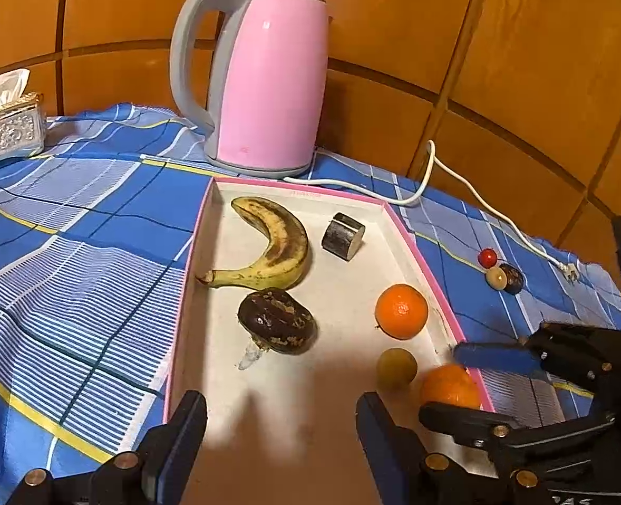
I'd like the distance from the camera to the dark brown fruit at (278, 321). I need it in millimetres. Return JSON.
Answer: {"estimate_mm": 176}
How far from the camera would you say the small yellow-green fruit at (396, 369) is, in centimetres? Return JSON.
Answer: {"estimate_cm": 18.6}
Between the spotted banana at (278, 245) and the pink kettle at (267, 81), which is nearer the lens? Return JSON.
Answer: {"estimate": "spotted banana"}
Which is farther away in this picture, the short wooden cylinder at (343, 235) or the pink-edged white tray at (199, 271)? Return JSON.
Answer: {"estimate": "short wooden cylinder"}
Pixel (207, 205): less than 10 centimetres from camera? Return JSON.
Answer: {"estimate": false}
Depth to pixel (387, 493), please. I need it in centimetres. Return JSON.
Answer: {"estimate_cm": 6.9}
